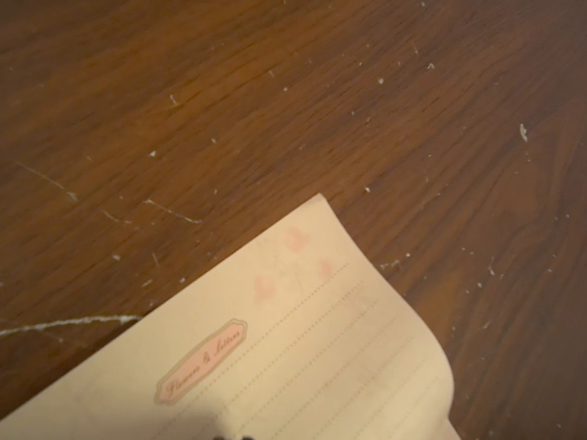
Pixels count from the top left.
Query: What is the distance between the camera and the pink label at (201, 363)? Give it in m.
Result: 0.092
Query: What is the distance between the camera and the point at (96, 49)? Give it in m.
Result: 0.096
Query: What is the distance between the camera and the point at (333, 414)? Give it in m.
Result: 0.112
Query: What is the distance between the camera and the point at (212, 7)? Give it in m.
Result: 0.125
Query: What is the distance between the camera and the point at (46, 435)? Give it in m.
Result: 0.068
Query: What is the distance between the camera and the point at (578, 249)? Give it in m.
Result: 0.237
